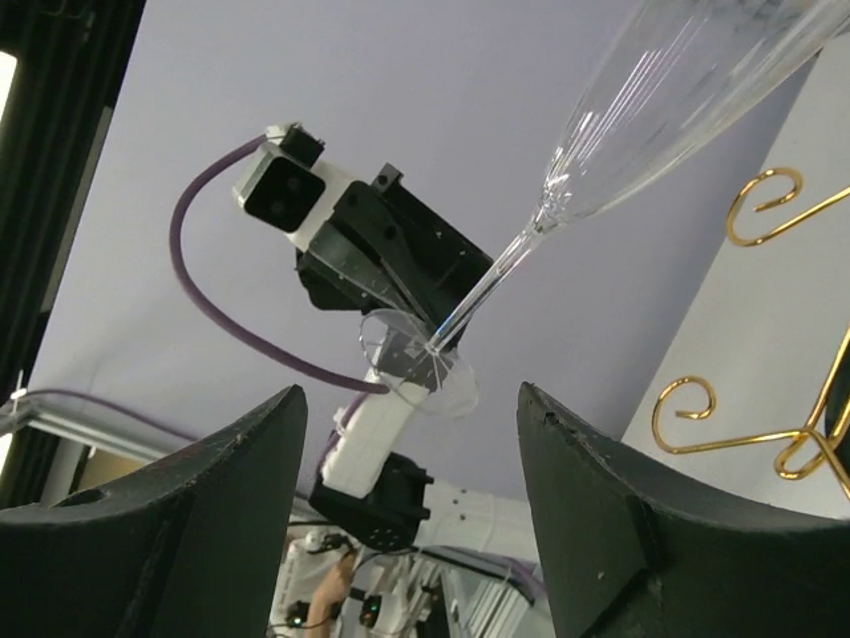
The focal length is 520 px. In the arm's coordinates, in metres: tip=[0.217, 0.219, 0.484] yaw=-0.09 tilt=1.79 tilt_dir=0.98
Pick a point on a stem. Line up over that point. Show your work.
Stem: pixel (441, 335)
Where the gripper would land: right of the image
Gap right in the image ≈ -0.008 m
Gap up in the image ≈ 0.089 m
Image right, in the arm's axes = (cos(yaw), sin(yaw)) = (cos(-0.09), sin(-0.09)) = (0.996, -0.090)
Image up, in the arm's axes = (-sin(yaw), cos(yaw)) = (0.090, 0.996)
Move = gap right × image right + gap up × image up = -0.008 × (0.996, -0.090) + 0.089 × (0.090, 0.996) = (0.000, 0.089) m
Goal = tip + move = (0.217, 0.219) + (0.000, 0.089) = (0.217, 0.308) m
Distance to move = √(0.000² + 0.089²) = 0.089 m
Already lined up (within 0.02 m)? 0.089 ≥ 0.02, so no
